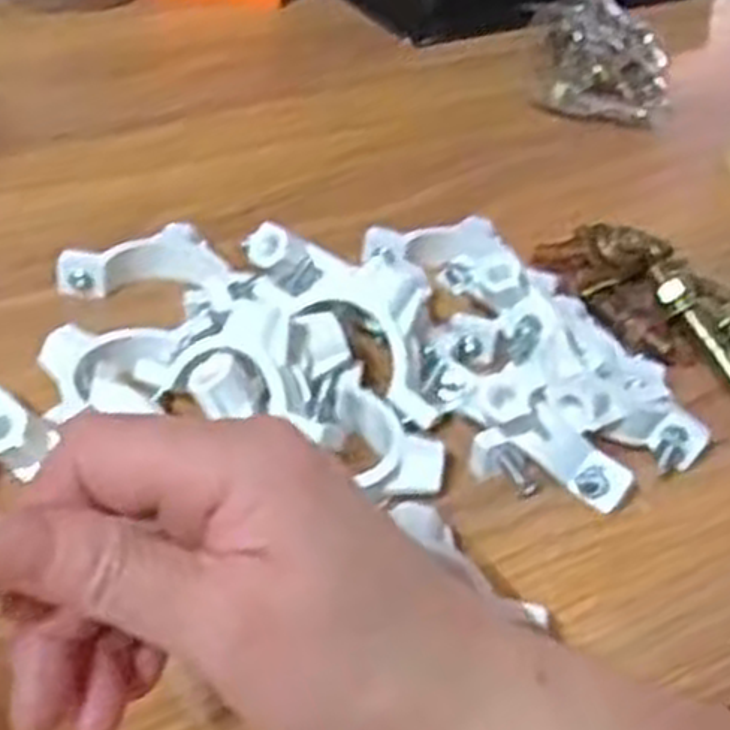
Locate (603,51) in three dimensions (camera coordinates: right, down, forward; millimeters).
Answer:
(147, -193, 709)

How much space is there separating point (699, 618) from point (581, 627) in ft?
0.13

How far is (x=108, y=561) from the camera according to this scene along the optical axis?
9.03 inches

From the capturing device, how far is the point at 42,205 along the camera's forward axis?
1.848ft

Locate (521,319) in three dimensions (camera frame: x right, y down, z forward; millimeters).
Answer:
(63, -19, 474)

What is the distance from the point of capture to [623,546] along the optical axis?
0.42 meters

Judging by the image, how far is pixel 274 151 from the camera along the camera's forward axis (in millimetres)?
637

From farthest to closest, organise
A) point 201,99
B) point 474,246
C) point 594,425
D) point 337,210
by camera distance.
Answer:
point 201,99, point 337,210, point 474,246, point 594,425

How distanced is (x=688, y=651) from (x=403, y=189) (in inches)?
12.71

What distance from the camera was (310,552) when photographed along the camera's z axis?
234 mm

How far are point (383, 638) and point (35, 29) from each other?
0.60m

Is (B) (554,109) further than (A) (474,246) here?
Yes

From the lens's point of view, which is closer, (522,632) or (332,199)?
(522,632)

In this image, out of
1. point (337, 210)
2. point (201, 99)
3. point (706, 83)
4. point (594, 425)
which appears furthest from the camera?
point (706, 83)

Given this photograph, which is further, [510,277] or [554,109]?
[554,109]

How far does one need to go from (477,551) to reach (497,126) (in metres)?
0.33

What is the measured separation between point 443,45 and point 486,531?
43.1 centimetres

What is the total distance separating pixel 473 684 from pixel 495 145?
1.535ft

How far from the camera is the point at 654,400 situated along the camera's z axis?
46.7cm

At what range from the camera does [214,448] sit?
24.0 centimetres

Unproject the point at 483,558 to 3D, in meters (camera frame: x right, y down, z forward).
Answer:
(0.041, 0.067, 0.413)

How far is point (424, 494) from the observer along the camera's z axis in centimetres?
41.9

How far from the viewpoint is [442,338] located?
0.48 metres
